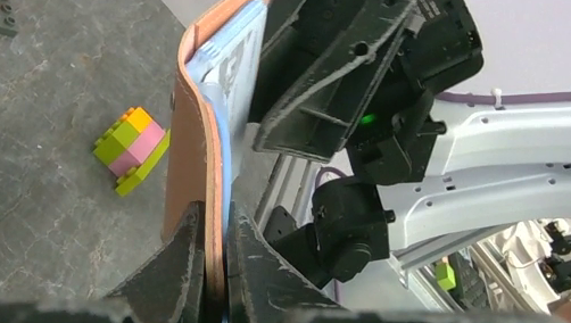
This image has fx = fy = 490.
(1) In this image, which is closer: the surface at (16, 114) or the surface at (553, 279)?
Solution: The surface at (16, 114).
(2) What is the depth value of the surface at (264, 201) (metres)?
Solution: 0.633 m.
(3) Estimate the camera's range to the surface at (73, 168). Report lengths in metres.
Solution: 0.409 m.
